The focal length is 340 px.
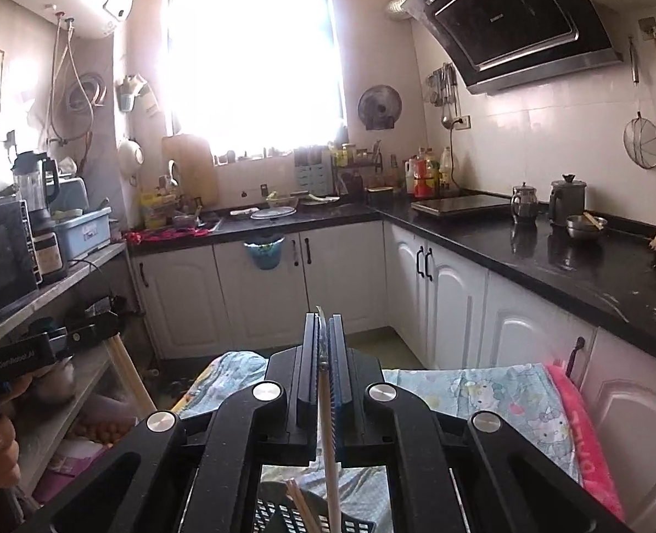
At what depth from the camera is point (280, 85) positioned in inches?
74.50

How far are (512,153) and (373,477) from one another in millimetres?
1426

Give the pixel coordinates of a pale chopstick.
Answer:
[330,459]

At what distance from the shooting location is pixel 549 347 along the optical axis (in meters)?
0.620

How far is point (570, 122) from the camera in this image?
0.917m

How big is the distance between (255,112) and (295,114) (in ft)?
0.832

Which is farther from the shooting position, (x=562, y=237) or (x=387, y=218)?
(x=387, y=218)

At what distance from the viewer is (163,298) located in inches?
59.48

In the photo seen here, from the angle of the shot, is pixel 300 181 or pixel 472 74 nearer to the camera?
pixel 472 74

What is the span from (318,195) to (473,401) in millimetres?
1646

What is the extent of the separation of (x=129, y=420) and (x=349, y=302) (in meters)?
1.168

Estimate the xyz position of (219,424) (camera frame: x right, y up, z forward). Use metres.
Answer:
(-0.024, -0.036, 0.068)

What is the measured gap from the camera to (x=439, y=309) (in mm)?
1199

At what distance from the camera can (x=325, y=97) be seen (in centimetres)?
194.7

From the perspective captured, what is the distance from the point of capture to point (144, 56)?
5.234 feet

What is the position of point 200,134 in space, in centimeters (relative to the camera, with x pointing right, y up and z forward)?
(-77.2, 78.5, 181.8)

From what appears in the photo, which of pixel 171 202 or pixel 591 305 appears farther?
pixel 171 202

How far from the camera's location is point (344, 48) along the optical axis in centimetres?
184.1
